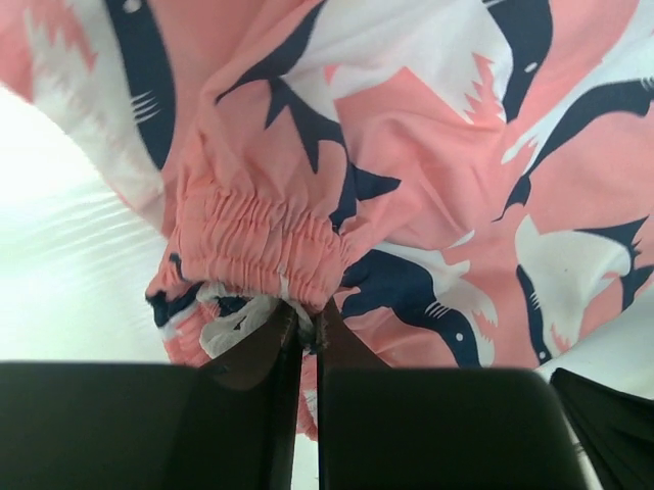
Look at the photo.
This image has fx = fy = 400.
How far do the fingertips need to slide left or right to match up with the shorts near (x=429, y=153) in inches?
right: 2.0 inches
